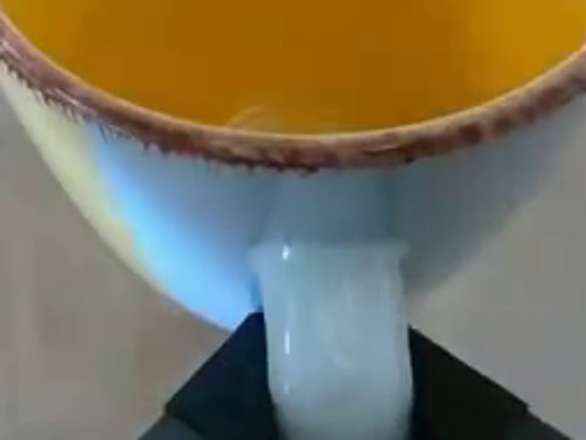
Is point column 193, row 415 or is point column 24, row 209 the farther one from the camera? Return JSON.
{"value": "point column 24, row 209"}

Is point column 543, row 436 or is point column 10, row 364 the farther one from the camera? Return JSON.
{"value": "point column 10, row 364"}

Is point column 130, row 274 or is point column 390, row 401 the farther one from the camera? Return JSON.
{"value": "point column 130, row 274"}

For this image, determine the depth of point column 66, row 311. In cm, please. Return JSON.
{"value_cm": 21.7}

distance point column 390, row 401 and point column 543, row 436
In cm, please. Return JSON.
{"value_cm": 1.5}

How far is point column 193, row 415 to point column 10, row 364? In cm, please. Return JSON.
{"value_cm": 15.5}

